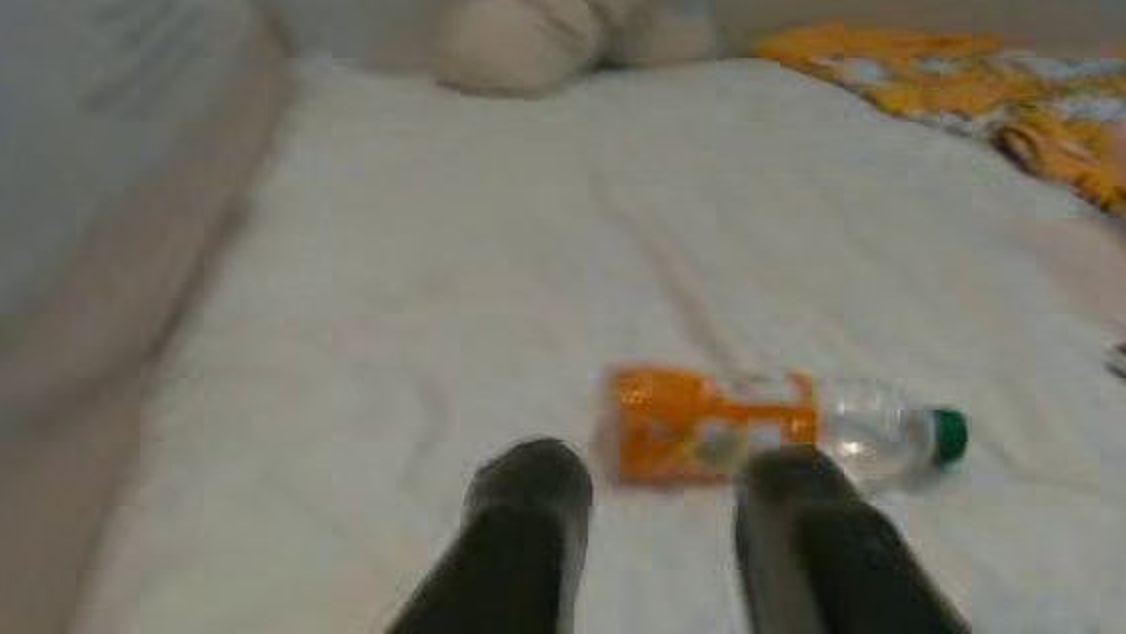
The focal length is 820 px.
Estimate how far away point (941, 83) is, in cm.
113.2
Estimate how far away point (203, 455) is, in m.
0.418
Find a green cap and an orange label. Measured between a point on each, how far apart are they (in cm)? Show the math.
Green cap: at (951, 421), depth: about 41.9 cm
Orange label: at (689, 425), depth: about 38.5 cm
Gap in the image plane: about 13.9 cm
Depth gap = 41.9 - 38.5 = 3.4 cm
Total distance = sqrt(gap in the image plane^2 + depth gap^2) = sqrt(13.9^2 + 3.4^2) = 14.3 cm
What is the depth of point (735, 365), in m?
0.512
